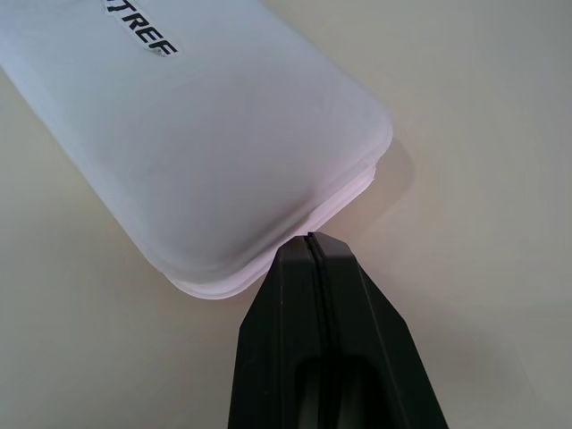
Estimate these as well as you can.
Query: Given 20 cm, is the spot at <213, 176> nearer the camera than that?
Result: Yes
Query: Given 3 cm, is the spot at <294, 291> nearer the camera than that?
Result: No
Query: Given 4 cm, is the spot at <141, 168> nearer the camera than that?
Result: No
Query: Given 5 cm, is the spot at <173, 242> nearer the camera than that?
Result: No
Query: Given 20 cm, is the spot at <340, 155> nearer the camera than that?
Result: Yes
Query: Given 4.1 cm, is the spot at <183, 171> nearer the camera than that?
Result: No
